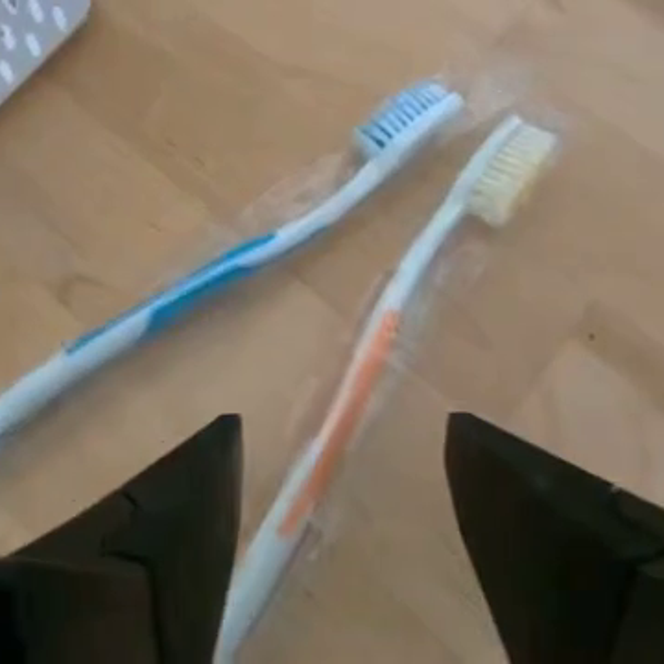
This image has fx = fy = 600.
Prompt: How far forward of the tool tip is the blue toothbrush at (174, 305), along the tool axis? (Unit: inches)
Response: 2.2 in

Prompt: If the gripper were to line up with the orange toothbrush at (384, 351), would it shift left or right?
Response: Right

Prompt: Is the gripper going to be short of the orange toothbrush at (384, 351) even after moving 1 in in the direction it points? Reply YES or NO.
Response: YES

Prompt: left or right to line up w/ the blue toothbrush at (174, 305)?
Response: Left

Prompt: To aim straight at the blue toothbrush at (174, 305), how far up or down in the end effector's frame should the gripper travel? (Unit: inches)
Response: Up by 0.3 in

